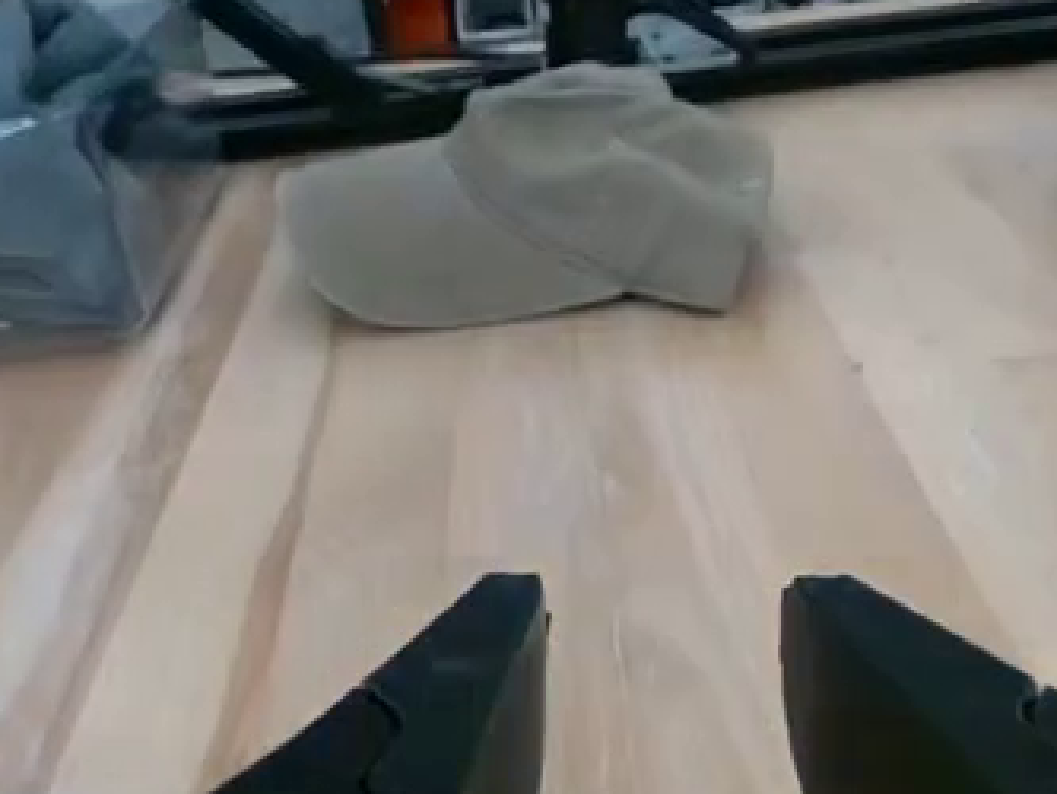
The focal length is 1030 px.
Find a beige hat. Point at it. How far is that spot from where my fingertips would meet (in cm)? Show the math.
Where the fingertips would meet: at (663, 593), depth ≈ 10.9 cm
Beige hat: at (582, 198), depth ≈ 40.2 cm
Forward = object depth - fingertip depth = 40.2 - 10.9 = 29.3 cm
Right of the fingertips ≈ -0.3 cm
Down from the fingertips ≈ -10.4 cm
Straight-line distance = √(forward² + right² + down²) = √(29.3² + (-0.3)² + (-10.4)²) = 31.1 cm
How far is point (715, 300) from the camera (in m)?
0.392
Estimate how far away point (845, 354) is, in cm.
36.2
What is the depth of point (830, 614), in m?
0.091
